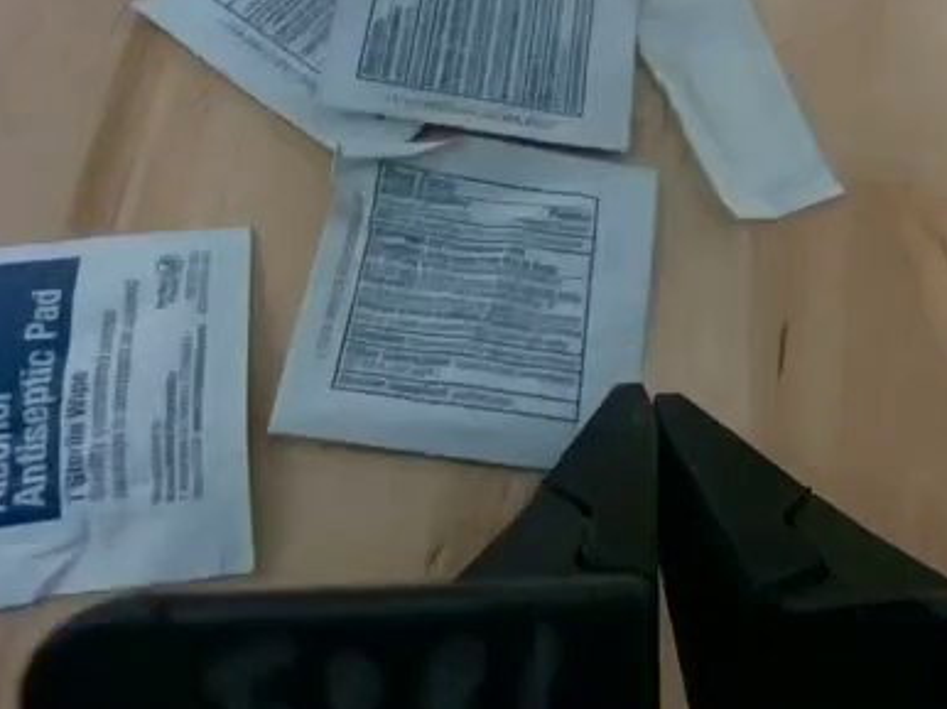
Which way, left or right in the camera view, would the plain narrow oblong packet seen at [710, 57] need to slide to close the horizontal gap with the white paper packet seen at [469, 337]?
left

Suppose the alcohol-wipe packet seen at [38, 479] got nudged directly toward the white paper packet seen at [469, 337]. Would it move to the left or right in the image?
right

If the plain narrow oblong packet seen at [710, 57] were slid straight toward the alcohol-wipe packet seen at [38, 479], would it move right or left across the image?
left

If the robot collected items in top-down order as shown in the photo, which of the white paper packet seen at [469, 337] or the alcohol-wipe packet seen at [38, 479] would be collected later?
the alcohol-wipe packet

